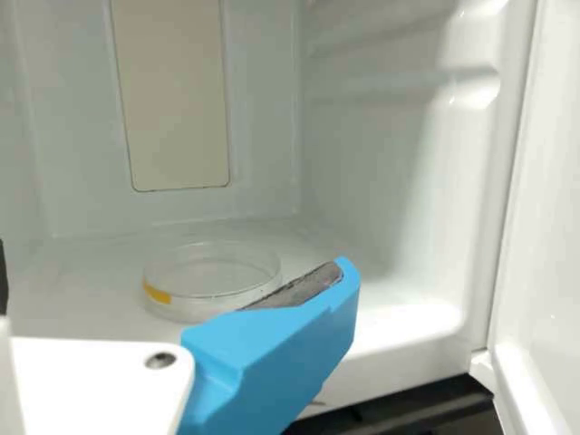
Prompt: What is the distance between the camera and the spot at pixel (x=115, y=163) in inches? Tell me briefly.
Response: About 16.0 inches.

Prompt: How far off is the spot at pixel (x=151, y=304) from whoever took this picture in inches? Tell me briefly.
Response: It's about 10.6 inches away.

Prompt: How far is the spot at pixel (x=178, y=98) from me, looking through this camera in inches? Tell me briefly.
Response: 16.0 inches, roughly.

